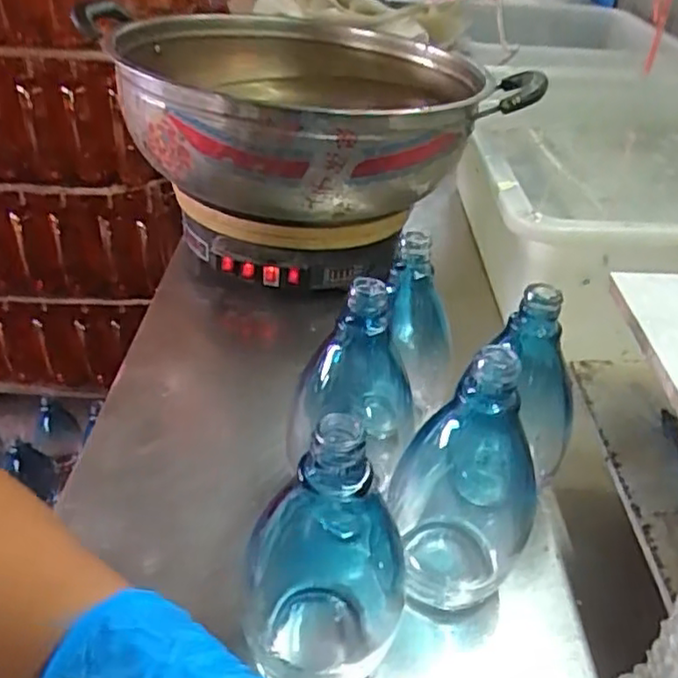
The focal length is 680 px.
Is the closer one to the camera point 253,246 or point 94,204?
point 253,246

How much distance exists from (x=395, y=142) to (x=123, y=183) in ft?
2.558

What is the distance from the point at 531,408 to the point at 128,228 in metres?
0.940

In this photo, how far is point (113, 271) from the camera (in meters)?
1.260

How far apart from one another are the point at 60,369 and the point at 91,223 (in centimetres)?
32.7

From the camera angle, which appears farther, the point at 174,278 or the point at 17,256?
the point at 17,256

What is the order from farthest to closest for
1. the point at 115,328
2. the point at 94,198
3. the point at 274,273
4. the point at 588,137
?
1. the point at 115,328
2. the point at 94,198
3. the point at 588,137
4. the point at 274,273

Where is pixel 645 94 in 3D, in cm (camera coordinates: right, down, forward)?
(40.8, -32.6, 89.5)

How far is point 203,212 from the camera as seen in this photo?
1.966 ft

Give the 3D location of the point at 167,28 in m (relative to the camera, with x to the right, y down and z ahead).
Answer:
(-0.196, -0.354, 0.774)

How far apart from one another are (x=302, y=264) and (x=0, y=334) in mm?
1000

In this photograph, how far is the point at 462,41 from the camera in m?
1.231

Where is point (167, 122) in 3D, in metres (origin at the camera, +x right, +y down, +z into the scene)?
(-0.132, -0.166, 0.521)

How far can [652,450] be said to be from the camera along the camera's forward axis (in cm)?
39.6

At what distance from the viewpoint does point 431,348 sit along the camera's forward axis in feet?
1.621

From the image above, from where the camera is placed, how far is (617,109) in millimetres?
911

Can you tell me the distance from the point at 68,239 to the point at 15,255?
0.113 metres

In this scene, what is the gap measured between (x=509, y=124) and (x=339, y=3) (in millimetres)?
325

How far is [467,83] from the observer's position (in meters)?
0.729

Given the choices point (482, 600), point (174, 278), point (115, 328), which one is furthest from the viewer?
point (115, 328)

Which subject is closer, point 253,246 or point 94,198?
point 253,246

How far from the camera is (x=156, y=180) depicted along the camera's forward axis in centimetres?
118.0

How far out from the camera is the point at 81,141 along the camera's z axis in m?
1.201
